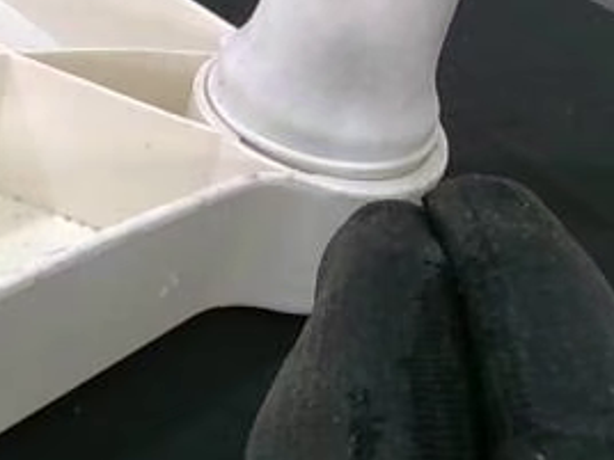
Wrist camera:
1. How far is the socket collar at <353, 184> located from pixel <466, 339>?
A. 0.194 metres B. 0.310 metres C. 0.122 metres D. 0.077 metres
C.
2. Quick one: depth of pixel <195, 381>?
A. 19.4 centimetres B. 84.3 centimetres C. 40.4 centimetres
A.
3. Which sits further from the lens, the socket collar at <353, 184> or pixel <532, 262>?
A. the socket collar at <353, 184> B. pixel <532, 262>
A.
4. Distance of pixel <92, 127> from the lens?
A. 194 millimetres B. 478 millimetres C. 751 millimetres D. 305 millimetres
A.
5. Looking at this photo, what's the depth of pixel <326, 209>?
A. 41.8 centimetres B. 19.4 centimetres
B.
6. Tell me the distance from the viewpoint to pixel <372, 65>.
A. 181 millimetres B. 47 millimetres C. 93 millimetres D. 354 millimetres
A.
